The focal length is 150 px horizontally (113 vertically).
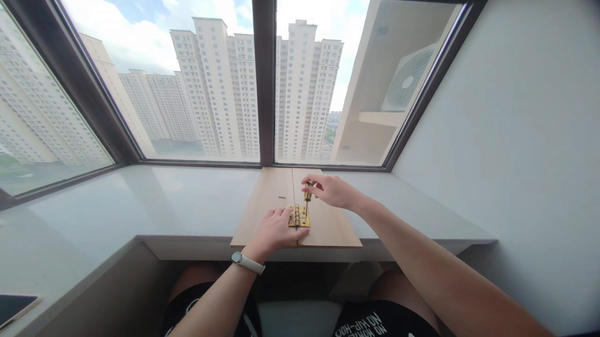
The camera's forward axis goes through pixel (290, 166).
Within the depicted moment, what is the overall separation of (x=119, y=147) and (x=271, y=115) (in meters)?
0.859

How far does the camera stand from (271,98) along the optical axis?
0.644 meters

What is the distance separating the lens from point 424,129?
2.208 feet

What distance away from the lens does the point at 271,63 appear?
58.0cm

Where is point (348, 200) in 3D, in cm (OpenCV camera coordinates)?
(10.8, 8.4, 27.2)

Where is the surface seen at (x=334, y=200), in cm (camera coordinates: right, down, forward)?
(8.8, 8.8, 28.9)

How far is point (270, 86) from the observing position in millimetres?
616

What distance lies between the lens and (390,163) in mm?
873

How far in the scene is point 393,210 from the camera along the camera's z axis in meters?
0.861

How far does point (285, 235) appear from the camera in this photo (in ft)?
1.153

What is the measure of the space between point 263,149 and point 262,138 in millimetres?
80

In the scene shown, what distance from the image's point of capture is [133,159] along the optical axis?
862 millimetres

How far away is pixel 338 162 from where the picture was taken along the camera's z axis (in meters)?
1.918

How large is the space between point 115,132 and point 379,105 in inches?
76.99

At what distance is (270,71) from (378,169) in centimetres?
90.3

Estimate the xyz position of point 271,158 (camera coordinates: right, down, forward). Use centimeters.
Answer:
(-10.7, -5.6, 81.8)
